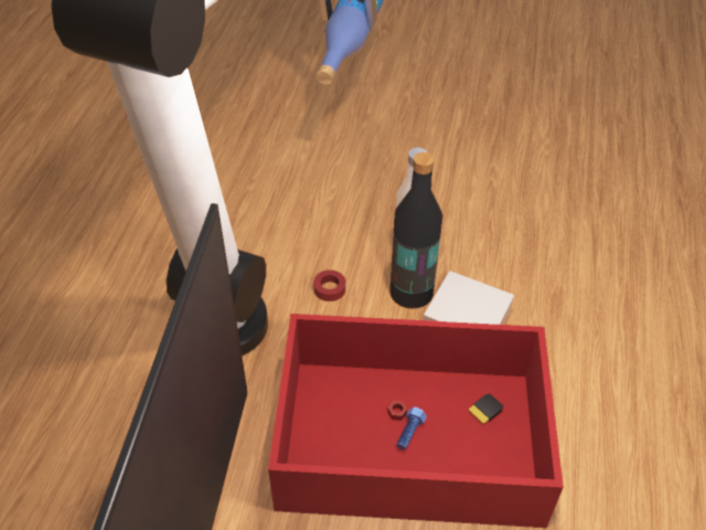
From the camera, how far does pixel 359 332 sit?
4.103 feet

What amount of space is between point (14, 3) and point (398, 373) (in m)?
1.436

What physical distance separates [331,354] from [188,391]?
0.479 meters

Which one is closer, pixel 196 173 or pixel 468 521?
pixel 196 173

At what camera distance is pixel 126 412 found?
126.3 cm

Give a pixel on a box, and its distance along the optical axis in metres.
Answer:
(469,301), 1.360 metres

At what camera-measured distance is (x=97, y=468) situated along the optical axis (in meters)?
1.199

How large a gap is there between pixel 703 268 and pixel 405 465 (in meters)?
0.673

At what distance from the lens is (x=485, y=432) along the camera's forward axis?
1.241 meters

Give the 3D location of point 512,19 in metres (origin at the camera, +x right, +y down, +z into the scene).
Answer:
(0.390, -0.601, 2.018)

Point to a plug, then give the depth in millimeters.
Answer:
[485, 409], 1256 millimeters

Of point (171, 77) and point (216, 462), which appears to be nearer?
point (171, 77)

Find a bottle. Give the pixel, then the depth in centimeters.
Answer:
[416,239], 127.7 centimeters

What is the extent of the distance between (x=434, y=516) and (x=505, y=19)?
132.0 cm

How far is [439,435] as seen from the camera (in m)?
1.236

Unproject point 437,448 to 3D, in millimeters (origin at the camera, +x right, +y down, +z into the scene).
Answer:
(125, 272, 1221)

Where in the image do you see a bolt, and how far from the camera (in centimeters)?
[410,426], 122.4 centimeters

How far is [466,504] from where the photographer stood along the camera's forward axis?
1104 millimetres

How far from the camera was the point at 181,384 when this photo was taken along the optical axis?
0.810m

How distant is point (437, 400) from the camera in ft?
4.193

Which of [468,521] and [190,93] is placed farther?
[468,521]
